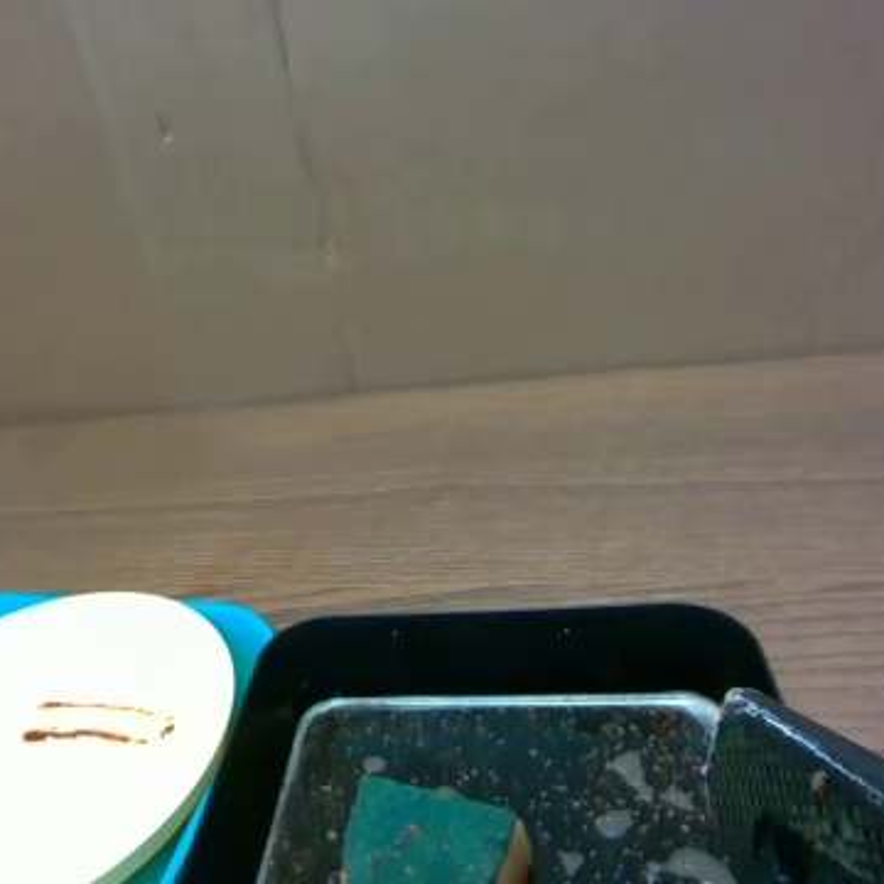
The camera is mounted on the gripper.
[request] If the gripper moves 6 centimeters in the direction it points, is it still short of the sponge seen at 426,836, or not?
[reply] yes
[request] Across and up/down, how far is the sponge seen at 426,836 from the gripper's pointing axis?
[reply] right 1.2 inches and down 5.8 inches
